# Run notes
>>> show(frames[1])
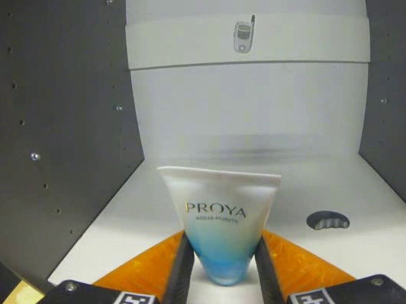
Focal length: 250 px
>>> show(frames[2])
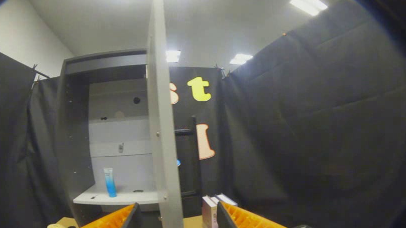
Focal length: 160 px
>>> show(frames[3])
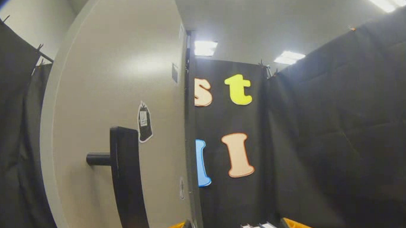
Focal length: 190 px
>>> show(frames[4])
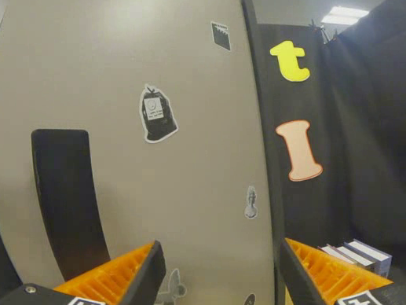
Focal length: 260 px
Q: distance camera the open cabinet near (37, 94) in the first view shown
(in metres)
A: 0.072 m
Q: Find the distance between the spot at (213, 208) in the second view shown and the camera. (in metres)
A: 0.593 m
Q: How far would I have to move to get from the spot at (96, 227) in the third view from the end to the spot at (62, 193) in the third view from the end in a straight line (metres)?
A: 1.236 m
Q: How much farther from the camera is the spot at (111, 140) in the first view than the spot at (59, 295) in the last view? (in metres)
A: 0.049 m
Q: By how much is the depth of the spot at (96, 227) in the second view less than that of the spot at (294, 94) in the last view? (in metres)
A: 1.412 m
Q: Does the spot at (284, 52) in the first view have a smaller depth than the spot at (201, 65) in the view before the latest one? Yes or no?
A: yes
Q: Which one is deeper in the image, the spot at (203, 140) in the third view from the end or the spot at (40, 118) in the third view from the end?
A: the spot at (203, 140) in the third view from the end
